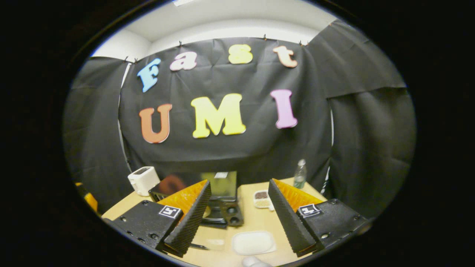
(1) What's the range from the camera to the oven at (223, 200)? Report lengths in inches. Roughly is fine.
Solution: The depth is 12in.
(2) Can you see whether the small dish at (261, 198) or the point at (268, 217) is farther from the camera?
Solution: That would be the small dish at (261, 198).
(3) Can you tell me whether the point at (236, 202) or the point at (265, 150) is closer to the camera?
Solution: The point at (236, 202) sits closer.
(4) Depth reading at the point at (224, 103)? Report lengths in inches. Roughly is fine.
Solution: 31in.
